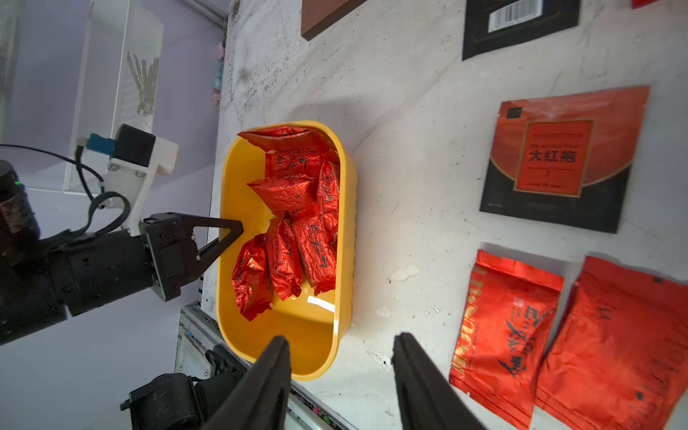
tcp to the shallow yellow plastic storage box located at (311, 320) along the approach axis, how far
Answer in a sentence.
Answer:
The shallow yellow plastic storage box lies ahead of the gripper tips, along the gripper axis, by 153 millimeters.
What side-to-side motion aligns the claw with the shallow yellow plastic storage box? Answer in a sentence.
Answer:
I need to move sideways to line up with the shallow yellow plastic storage box, and the move is 37 millimeters left.
From the fingertips, how far forward (along the gripper axis) is the crinkled red sachet located at (252, 285)? Answer in a sentence.
Answer:
Along where the gripper points, the separation between its tips and the crinkled red sachet located at (252, 285) is 152 millimeters.
Is the crinkled red sachet located at (252, 285) on the gripper's right or left side? Answer in a sentence.
Answer:
Compared with the jaws, the crinkled red sachet located at (252, 285) is off to the left.
